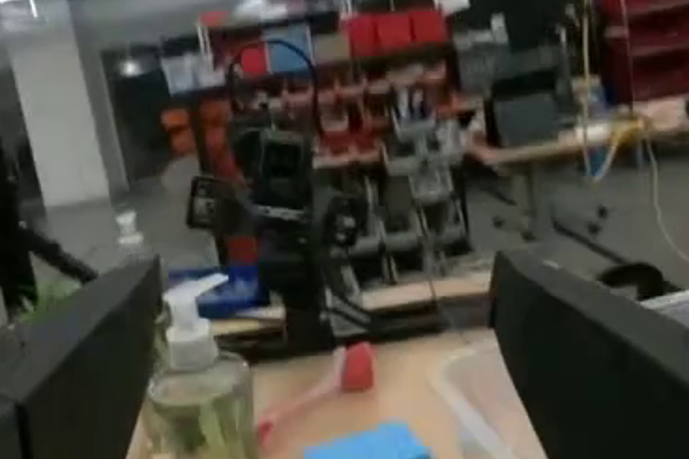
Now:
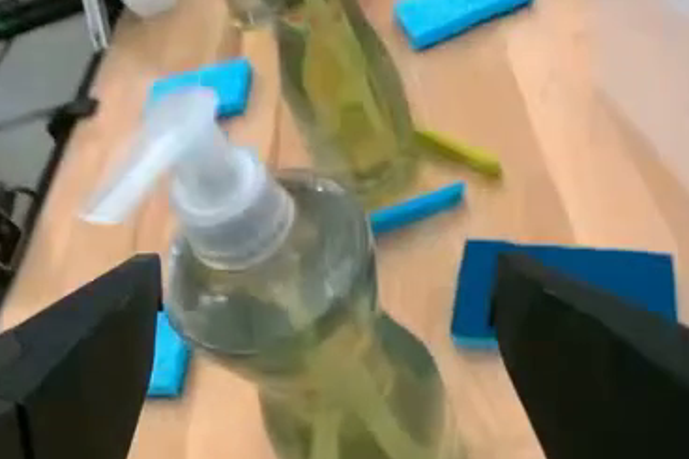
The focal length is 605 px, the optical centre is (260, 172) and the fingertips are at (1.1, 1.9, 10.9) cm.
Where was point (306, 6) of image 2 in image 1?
[207, 451]
